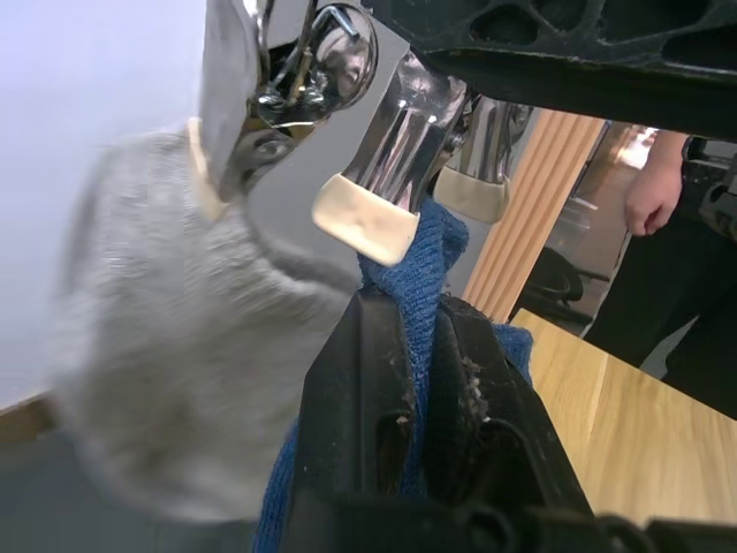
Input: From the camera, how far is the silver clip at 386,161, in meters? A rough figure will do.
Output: about 0.08 meters
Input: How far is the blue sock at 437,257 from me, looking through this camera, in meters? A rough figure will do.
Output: about 0.09 meters
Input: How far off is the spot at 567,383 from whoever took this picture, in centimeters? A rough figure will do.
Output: about 38 centimeters
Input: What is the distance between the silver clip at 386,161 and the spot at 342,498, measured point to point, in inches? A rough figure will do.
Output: about 2 inches
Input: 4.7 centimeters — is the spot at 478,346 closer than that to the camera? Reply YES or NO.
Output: NO
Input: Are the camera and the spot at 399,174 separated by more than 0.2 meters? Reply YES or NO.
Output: NO
